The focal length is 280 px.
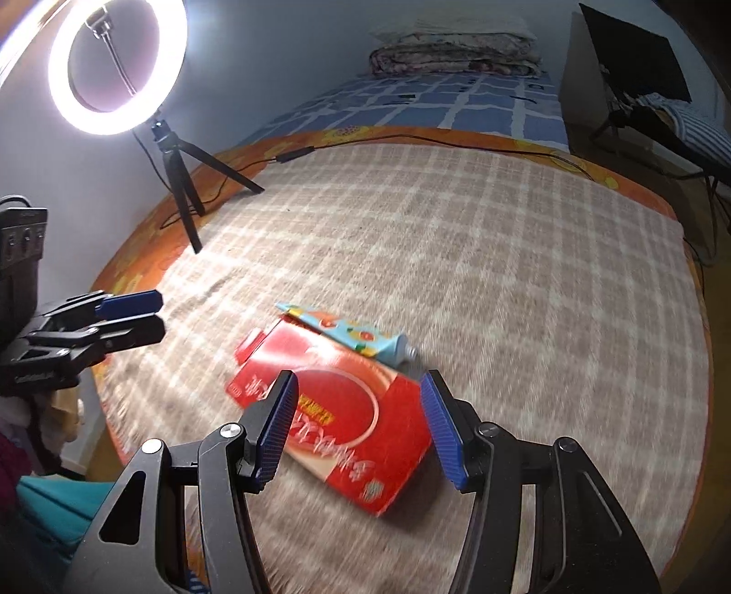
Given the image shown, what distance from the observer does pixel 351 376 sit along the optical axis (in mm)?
159

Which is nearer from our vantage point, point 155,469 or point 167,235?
point 155,469

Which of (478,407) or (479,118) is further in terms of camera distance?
(479,118)

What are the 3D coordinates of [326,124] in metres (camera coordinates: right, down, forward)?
(-0.085, -0.470, 0.626)

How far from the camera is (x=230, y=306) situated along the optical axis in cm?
25.8

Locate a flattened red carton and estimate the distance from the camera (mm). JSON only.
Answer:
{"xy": [341, 421], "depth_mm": 146}

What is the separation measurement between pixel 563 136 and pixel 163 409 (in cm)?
70.8

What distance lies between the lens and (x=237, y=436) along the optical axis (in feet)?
0.233

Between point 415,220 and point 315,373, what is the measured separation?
17.4 cm

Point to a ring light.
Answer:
(117, 64)

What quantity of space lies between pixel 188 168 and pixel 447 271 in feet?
2.989

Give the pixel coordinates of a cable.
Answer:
(404, 135)

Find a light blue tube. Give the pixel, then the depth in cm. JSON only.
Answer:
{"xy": [352, 336], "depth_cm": 17.7}

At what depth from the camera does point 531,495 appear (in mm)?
111

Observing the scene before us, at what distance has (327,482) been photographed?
0.425ft

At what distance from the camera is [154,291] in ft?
0.578

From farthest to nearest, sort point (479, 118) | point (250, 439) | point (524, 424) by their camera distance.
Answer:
point (479, 118), point (524, 424), point (250, 439)

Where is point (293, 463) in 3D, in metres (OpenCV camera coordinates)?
(-0.043, 0.103, 0.158)

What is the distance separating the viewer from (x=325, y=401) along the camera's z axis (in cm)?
15.5

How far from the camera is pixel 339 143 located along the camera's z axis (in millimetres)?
404

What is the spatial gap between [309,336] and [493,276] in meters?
0.145
